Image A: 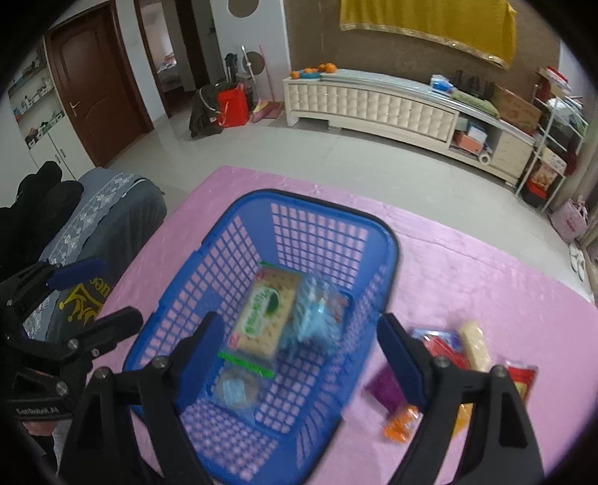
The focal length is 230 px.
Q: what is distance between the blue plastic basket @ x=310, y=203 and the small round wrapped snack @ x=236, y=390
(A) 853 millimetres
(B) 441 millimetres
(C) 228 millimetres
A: C
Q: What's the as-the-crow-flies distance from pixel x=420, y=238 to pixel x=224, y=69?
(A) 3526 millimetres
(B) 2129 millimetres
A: B
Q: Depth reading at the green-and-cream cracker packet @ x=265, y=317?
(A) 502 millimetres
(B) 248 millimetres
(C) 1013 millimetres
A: B
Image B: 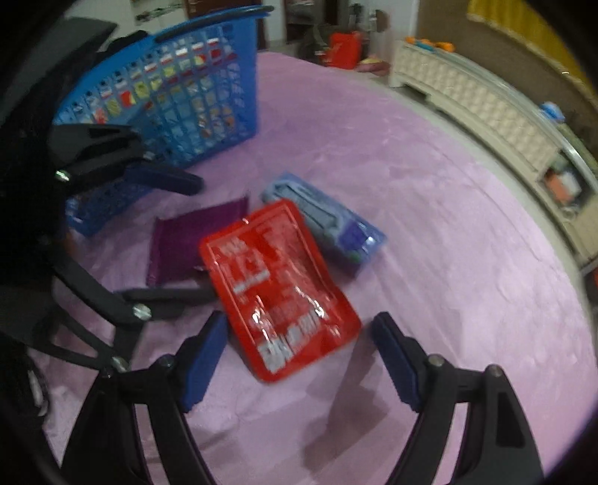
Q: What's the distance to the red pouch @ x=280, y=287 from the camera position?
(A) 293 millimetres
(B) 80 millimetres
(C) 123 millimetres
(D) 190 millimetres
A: C
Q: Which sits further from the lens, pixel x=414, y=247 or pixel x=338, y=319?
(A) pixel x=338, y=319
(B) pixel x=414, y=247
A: B
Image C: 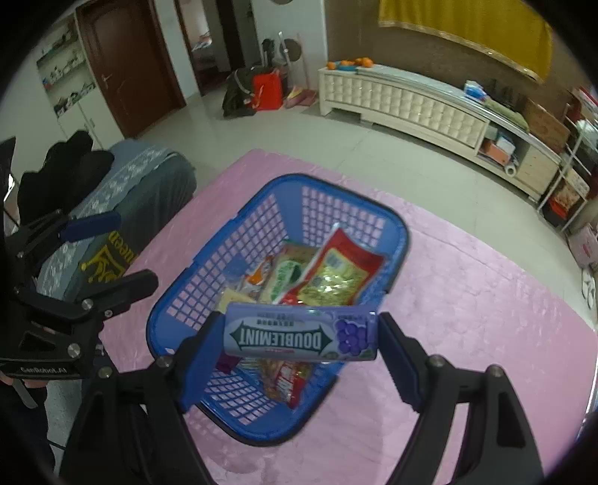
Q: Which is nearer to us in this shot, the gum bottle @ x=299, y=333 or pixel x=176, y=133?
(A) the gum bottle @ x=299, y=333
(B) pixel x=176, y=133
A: A
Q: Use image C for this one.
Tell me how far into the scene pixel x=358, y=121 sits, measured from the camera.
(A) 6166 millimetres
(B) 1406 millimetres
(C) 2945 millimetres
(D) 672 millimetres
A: B
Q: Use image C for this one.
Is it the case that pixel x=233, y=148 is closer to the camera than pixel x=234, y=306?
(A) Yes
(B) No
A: B
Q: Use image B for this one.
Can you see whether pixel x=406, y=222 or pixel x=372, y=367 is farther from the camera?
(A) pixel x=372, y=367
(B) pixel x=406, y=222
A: B
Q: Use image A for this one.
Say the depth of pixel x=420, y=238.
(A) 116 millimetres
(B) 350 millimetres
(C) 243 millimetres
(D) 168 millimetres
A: B
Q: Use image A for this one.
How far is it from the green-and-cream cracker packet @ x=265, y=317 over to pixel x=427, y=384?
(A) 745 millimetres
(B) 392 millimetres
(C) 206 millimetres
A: C
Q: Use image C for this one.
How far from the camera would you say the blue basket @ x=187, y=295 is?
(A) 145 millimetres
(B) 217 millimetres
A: B
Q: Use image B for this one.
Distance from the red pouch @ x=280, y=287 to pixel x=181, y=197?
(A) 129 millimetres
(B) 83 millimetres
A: A
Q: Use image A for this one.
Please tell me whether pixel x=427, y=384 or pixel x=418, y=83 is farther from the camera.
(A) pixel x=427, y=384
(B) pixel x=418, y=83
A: B
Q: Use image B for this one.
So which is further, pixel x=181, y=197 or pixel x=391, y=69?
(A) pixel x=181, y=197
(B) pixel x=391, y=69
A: B
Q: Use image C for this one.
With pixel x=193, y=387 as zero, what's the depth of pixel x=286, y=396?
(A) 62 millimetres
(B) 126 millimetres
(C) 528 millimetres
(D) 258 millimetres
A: B
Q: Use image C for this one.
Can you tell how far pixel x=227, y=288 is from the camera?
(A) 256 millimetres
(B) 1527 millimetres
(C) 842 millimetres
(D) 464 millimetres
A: A
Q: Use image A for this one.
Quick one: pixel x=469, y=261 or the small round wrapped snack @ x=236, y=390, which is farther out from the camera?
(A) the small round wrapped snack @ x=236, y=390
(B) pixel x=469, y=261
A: B
